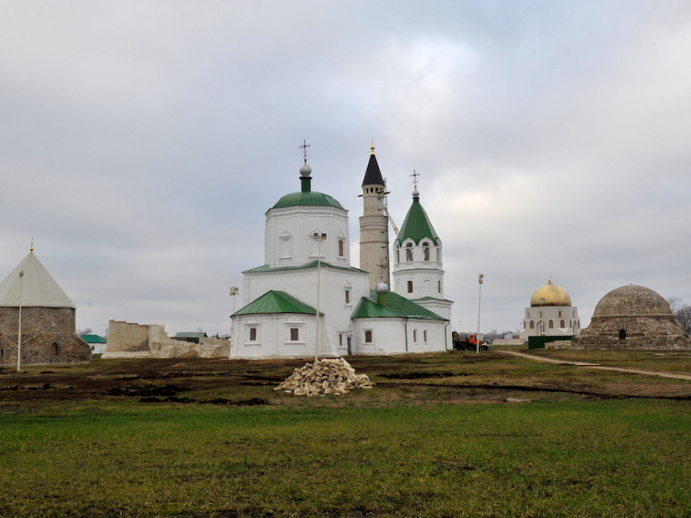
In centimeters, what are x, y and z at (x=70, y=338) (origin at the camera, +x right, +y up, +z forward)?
(-1937, -559, 4709)

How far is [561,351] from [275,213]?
26452 millimetres

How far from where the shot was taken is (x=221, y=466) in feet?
31.4

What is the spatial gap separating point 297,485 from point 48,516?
285cm

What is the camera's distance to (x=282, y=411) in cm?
1715

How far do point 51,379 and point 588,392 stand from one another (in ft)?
73.9

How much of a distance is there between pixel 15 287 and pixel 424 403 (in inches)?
1475

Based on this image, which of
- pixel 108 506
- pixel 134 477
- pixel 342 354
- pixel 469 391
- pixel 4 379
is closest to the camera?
pixel 108 506

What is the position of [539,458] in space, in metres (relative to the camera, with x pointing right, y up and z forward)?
(2.86, -2.95, 9.92)

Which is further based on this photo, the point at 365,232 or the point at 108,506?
the point at 365,232

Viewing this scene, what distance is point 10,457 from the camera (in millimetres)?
10300

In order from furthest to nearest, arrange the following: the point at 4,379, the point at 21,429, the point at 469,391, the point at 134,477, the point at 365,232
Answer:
the point at 365,232
the point at 4,379
the point at 469,391
the point at 21,429
the point at 134,477

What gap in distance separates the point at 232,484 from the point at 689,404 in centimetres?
1307

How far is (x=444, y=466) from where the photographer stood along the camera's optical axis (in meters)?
9.49

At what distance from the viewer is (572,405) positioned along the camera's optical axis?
17217mm

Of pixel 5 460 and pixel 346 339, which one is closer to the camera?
pixel 5 460

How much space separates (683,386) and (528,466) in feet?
49.5

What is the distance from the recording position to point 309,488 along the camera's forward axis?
27.0ft

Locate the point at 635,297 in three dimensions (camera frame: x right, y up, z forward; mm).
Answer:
(24894, -3343, 57923)

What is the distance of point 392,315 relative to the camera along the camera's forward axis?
5308cm

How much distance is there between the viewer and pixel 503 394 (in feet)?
67.8

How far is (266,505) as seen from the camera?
7.49m

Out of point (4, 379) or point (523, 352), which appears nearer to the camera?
point (4, 379)
